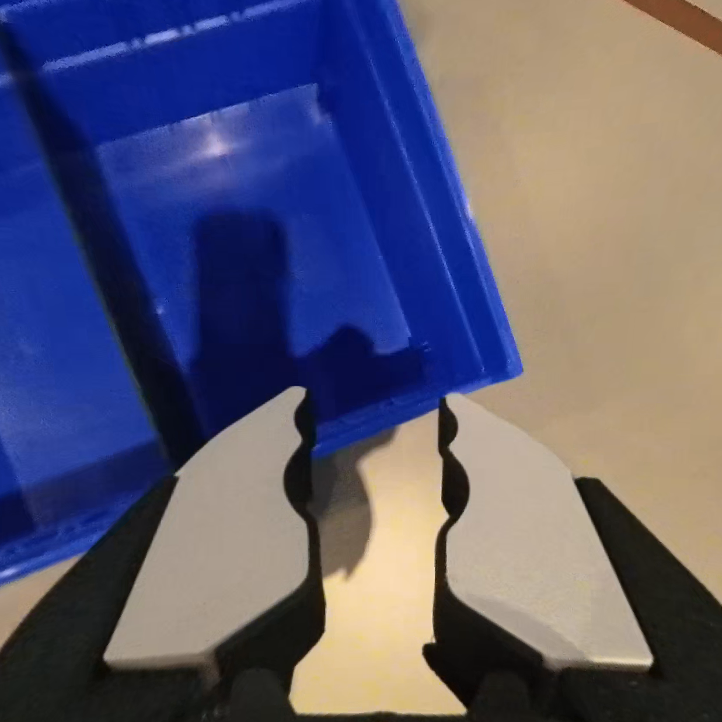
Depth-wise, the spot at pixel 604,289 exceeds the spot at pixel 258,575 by twenty-three centimetres.
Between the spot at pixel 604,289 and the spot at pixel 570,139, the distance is ten centimetres.
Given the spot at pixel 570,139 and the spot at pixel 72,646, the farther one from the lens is the spot at pixel 570,139.
